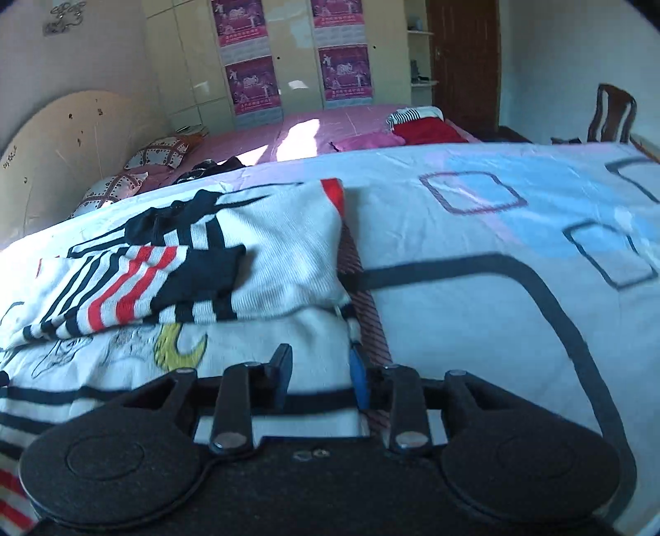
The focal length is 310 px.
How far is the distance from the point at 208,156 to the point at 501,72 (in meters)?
3.092

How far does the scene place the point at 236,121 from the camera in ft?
7.483

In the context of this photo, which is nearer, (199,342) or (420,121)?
(199,342)

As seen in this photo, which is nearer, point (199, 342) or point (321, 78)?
point (199, 342)

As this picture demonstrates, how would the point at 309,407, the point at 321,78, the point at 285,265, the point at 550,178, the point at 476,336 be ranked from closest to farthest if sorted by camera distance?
the point at 309,407, the point at 476,336, the point at 285,265, the point at 550,178, the point at 321,78

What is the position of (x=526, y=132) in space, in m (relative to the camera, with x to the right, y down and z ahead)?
(2.080, -1.531, 2.391)

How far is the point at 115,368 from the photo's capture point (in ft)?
0.677

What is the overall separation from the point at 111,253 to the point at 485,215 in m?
0.441

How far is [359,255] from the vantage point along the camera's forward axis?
0.280 meters

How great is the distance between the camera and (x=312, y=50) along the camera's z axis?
1927mm

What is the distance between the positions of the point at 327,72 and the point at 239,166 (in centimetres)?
159.7

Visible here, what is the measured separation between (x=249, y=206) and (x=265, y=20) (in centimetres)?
238.5

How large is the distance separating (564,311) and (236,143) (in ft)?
6.087

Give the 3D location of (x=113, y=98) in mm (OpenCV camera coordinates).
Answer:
(-1345, -1165, 1362)

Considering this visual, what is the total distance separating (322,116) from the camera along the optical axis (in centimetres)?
171.0

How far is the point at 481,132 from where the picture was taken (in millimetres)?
2697

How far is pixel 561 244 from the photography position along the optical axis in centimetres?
24.9

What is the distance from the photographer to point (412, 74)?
226.2cm

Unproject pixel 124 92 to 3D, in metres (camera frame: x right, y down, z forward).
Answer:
(-1.382, -1.302, 1.497)

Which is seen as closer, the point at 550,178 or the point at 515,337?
the point at 515,337

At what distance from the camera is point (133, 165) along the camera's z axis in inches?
59.87

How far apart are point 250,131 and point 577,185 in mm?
1921

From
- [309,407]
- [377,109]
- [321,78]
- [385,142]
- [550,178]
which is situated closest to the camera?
[309,407]
